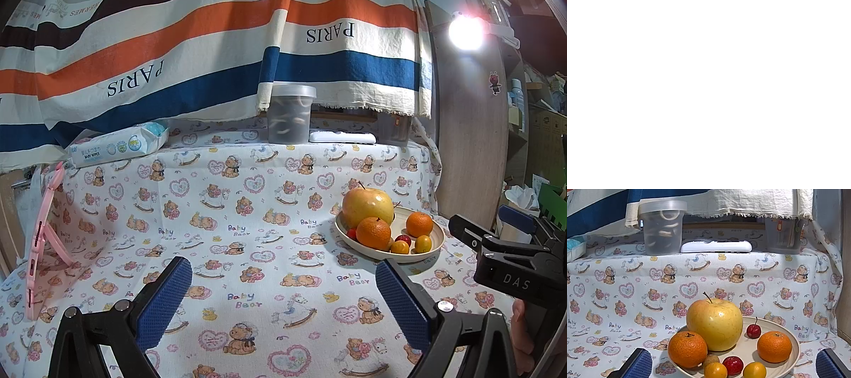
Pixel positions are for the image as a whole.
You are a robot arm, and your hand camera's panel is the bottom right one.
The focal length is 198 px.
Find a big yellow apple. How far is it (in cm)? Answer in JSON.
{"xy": [715, 325], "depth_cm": 27.0}
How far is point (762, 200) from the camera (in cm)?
31.4
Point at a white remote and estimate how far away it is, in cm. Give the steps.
Location: (717, 247)
Endpoints: (681, 247), (751, 246)
Apparent size = √((751 - 681)² + (247 - 246)²) = 70 px
Real size ≈ 14.0 cm
Depth = focal length × real size / apparent size = 198 × 14.0 / 70 = 39.6 cm
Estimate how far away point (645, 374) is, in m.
0.097
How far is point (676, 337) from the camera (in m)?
0.237
